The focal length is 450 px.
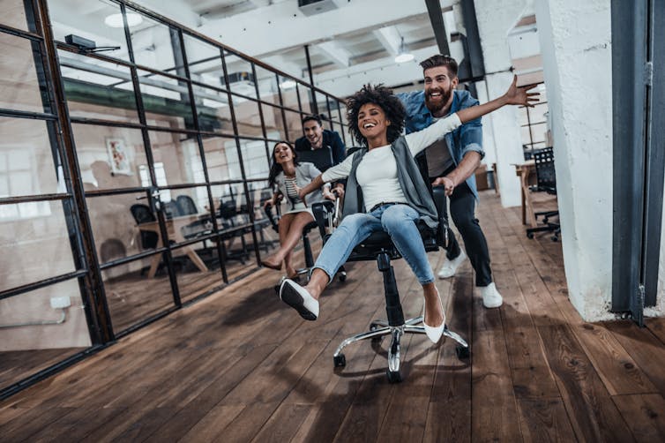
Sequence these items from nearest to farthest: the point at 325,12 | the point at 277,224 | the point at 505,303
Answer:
the point at 505,303 → the point at 277,224 → the point at 325,12

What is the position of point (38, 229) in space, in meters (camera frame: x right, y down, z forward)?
(-1.64, 0.04, 2.51)

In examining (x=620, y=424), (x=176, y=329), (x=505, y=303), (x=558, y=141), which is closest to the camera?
(x=620, y=424)

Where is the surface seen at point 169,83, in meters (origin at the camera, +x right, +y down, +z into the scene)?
(-1.85, -1.57, 5.12)

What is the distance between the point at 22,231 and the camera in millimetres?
2463

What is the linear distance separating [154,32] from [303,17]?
1.89m

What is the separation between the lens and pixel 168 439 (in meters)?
1.51

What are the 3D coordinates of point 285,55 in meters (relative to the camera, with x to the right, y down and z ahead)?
(-1.01, -3.56, 9.63)

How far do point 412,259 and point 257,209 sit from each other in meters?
4.45

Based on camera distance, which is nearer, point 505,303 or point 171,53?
point 505,303

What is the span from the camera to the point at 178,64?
4.30 meters

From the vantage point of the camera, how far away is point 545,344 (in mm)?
1818

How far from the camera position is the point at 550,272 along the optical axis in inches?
114

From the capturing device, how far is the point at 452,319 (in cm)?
229

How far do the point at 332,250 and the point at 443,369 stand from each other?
2.07ft

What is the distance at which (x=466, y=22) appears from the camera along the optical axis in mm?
6641

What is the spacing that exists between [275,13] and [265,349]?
16.5 ft

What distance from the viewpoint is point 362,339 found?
200 centimetres

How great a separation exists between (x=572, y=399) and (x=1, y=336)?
8.73 ft

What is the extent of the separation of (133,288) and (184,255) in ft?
2.63

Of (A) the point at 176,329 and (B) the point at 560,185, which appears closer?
(B) the point at 560,185

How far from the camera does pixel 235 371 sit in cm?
204

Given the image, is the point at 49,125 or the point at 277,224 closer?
the point at 49,125
